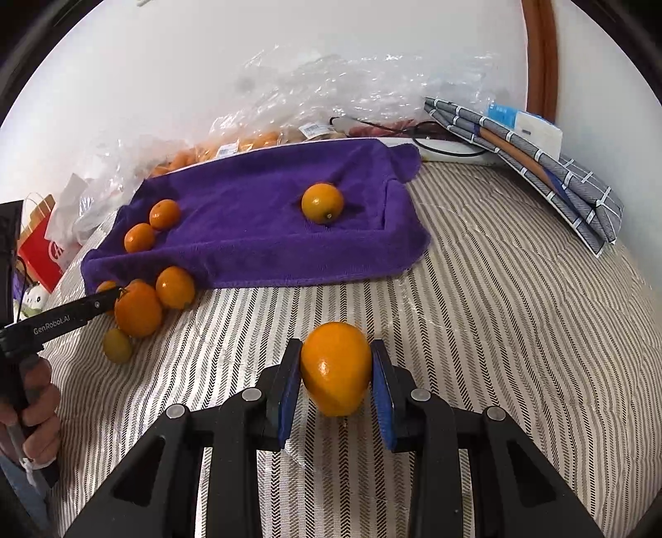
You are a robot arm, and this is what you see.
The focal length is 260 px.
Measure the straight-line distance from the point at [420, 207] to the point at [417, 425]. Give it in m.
0.208
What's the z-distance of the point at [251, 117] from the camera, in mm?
382
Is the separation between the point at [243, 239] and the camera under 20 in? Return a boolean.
true
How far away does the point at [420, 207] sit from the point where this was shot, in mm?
230
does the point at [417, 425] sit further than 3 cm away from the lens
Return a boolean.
true
